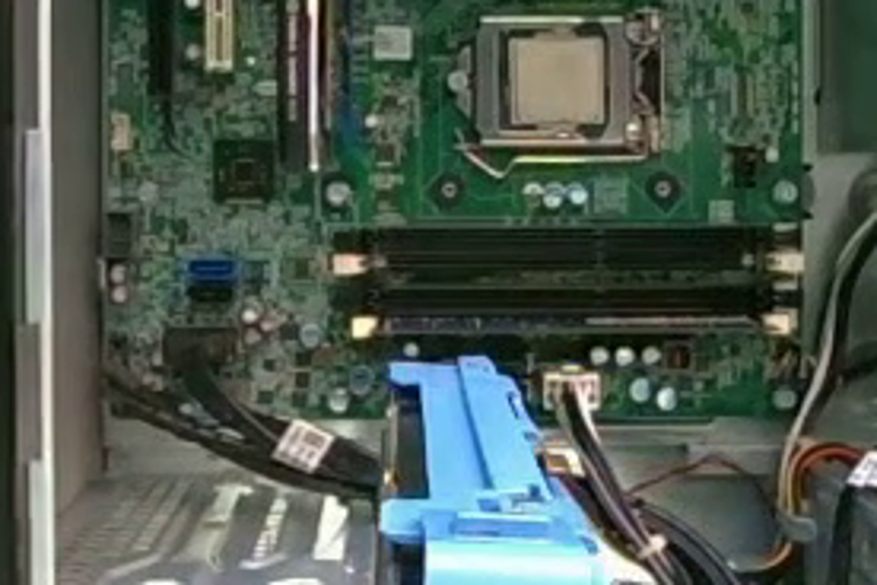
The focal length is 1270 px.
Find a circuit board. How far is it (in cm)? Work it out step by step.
Position in the image: (459, 42)
Edges: (110, 71), (803, 78)
Apparent size = √((803 − 110)² + (78 − 71)²) = 693 px
True size ≈ 24.2 cm
Depth = focal length × true size / apparent size = 1270 × 24.2 / 693 = 44.3 cm
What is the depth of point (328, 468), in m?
0.372
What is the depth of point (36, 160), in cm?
28.8
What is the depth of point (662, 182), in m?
0.441
